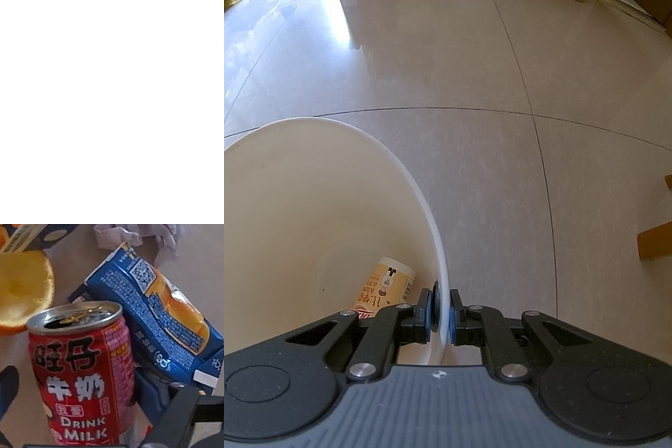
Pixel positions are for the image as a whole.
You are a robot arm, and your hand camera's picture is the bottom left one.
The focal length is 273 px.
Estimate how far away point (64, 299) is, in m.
0.19
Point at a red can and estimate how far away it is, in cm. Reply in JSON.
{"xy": [83, 376], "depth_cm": 11.3}
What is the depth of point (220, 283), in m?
0.23
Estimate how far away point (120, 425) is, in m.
0.12
